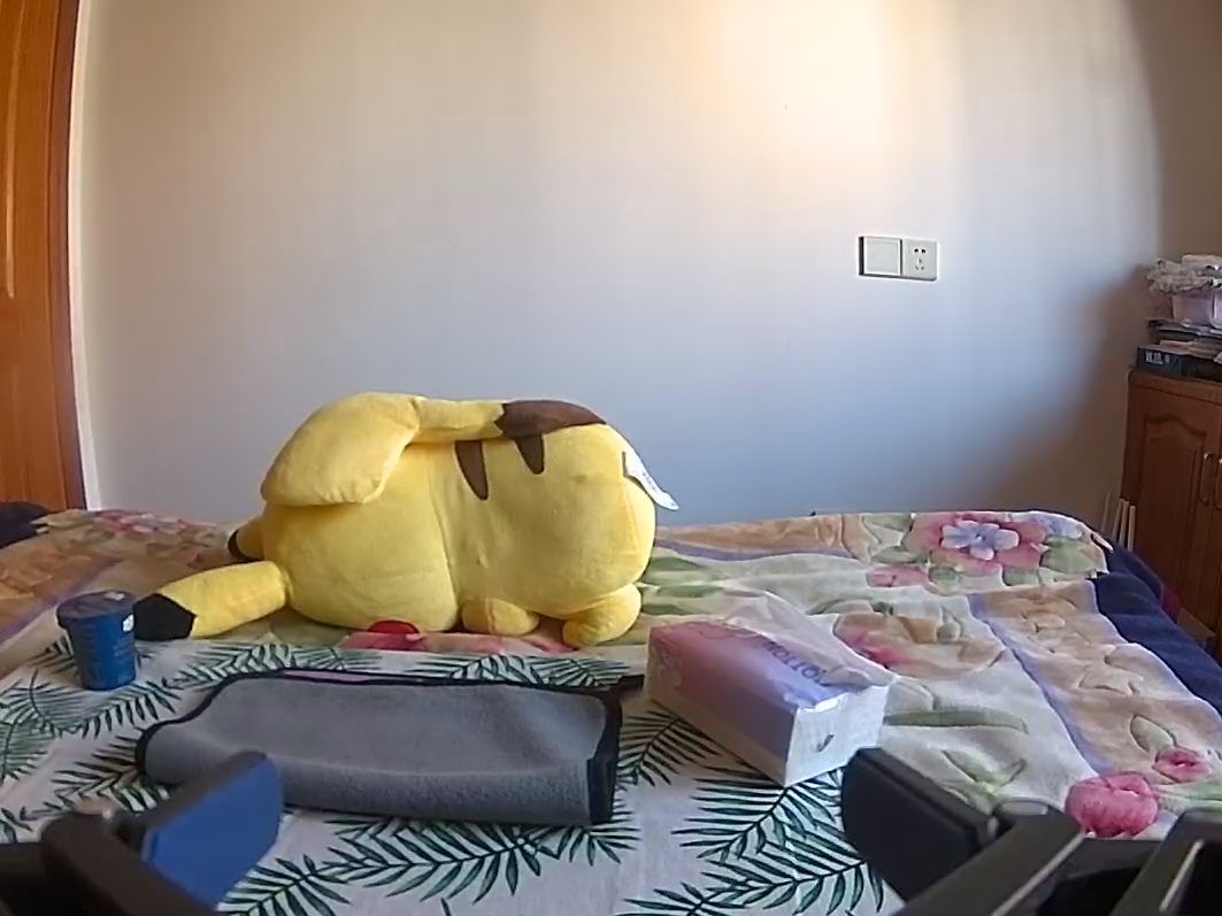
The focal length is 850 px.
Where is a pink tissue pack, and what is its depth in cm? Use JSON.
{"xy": [788, 698], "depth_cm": 48.4}
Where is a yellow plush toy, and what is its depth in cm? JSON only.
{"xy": [493, 516], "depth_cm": 77.3}
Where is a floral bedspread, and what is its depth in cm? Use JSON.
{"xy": [723, 879], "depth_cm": 40.4}
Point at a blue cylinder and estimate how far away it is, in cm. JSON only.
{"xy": [98, 620], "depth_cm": 58.3}
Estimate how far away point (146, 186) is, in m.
1.707
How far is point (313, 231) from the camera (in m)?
1.707
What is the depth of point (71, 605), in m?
0.601
